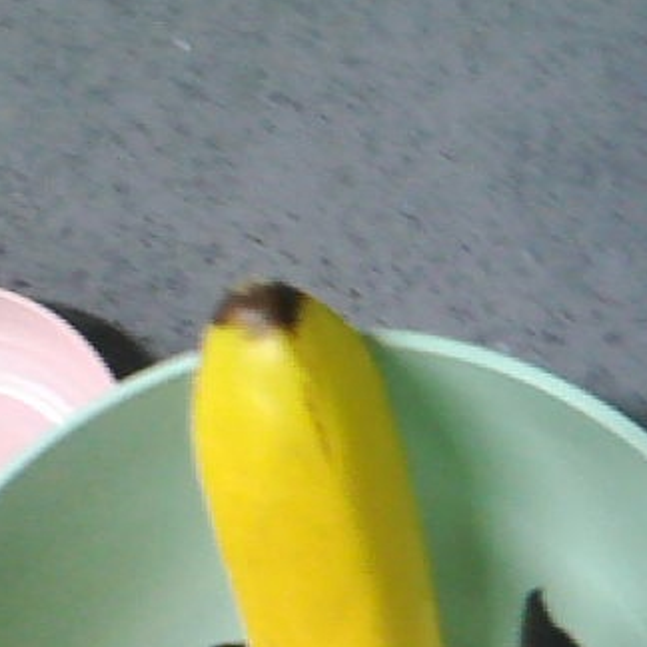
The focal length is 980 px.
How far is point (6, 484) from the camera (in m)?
0.21
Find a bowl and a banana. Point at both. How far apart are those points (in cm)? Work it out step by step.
Bowl: pixel (70, 602), depth: about 23.8 cm
Banana: pixel (298, 448), depth: about 17.2 cm
Difference in the image plane: about 7.0 cm
Depth difference = 23.8 - 17.2 = 6.6 cm
Distance = sqrt(difference in the image plane^2 + depth difference^2) = sqrt(7.0^2 + 6.6^2) = 9.6 cm
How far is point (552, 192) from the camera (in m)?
0.30
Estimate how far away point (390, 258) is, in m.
0.31
